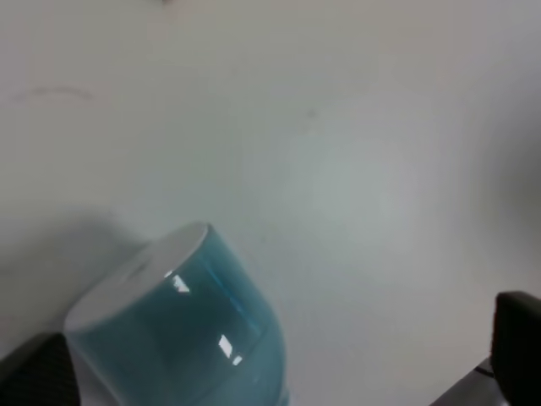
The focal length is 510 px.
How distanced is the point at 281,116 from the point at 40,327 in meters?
0.14

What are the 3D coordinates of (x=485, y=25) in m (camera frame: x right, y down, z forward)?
(0.127, -0.102, 0.305)

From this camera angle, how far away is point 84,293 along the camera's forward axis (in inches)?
8.45

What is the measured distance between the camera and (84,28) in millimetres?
215

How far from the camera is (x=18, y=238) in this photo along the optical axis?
204mm

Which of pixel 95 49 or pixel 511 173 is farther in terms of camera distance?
pixel 511 173

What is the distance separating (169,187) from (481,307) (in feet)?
0.67

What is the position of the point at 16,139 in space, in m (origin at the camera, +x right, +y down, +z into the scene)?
(-0.100, -0.024, 0.205)

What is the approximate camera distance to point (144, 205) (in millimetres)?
227

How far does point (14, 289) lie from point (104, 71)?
0.10 meters

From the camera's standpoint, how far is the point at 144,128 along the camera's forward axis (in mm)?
225

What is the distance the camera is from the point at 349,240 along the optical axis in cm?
27.2

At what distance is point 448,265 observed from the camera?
0.30m

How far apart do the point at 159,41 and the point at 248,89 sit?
0.05m

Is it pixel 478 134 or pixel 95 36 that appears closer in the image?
pixel 95 36

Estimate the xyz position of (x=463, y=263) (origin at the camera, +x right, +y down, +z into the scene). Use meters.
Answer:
(0.114, 0.037, 0.305)

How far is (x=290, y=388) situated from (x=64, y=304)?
11.8 cm

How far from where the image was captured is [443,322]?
30.1cm

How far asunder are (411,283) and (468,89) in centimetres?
11.8

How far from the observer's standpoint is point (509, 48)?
31.2 centimetres
